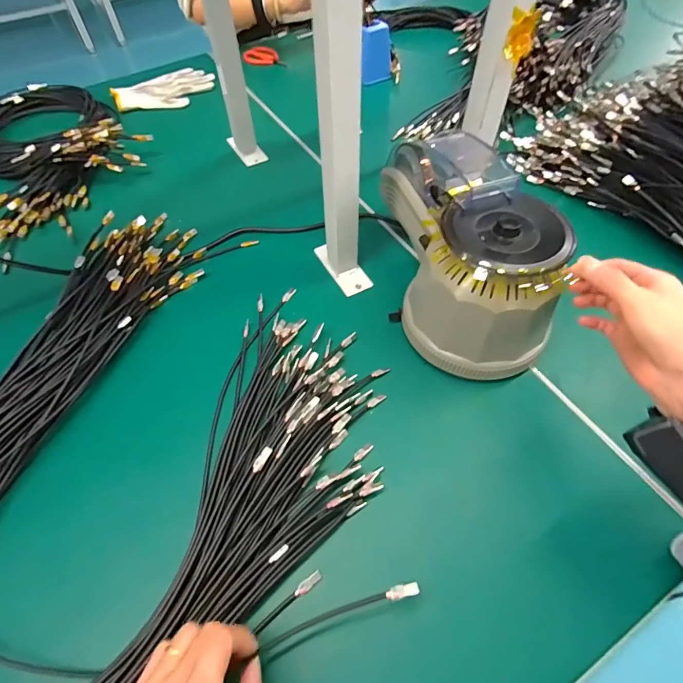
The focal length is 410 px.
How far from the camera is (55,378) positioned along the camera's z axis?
1.416ft

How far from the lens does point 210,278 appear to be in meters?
0.56

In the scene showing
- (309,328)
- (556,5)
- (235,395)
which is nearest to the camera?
(235,395)

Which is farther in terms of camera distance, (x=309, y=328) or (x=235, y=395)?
(x=309, y=328)

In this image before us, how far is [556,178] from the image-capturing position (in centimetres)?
64.9

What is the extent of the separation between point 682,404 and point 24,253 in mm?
775

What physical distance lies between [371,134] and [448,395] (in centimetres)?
54.7

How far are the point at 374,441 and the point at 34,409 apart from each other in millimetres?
348

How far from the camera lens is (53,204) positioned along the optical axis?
642 mm

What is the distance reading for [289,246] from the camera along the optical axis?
1.935 ft

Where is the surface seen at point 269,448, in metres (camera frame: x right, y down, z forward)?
(-0.066, 0.099, 0.379)

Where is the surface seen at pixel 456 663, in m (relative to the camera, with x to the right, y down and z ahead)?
(0.099, 0.278, 0.352)

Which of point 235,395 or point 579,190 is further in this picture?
point 579,190

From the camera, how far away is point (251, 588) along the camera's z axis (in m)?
0.32

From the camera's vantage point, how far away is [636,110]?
1.984ft

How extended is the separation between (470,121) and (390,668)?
553mm

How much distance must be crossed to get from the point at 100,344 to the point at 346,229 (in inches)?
12.09

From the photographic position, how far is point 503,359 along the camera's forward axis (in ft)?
1.38

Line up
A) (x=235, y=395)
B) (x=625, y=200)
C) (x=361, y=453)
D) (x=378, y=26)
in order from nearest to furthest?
1. (x=361, y=453)
2. (x=235, y=395)
3. (x=625, y=200)
4. (x=378, y=26)

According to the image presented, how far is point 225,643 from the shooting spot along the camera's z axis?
26.1 cm

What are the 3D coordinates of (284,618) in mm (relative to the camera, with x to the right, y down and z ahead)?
(-46, 222, 327)

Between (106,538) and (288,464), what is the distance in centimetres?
23.2

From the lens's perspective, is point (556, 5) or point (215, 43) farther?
point (556, 5)
